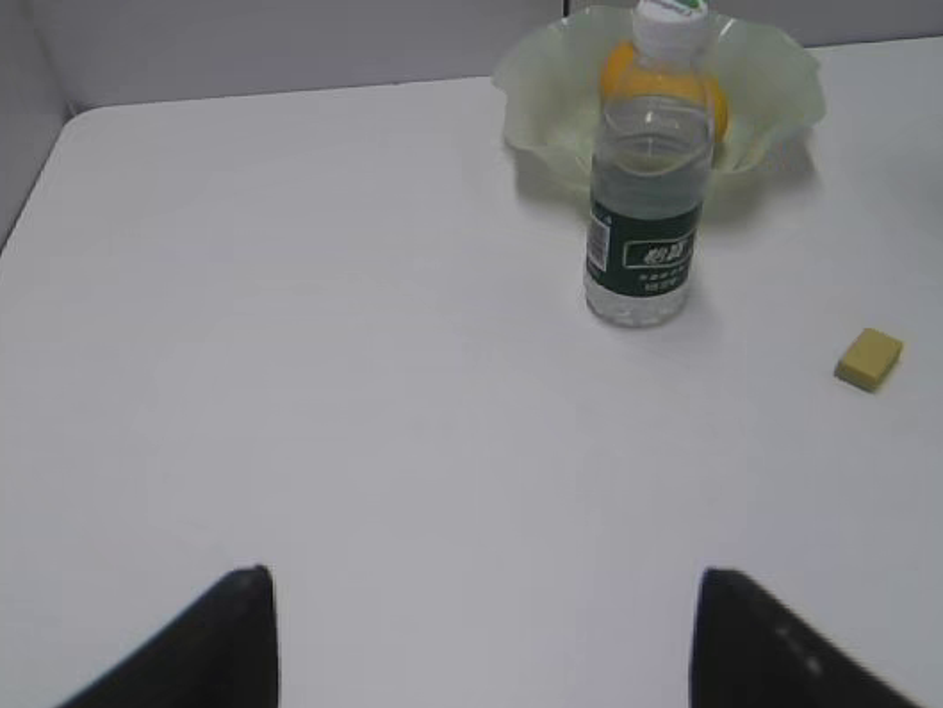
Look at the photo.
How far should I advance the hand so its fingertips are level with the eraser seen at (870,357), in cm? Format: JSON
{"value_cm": 33.2}

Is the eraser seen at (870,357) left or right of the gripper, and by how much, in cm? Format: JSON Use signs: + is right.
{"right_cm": 20.6}

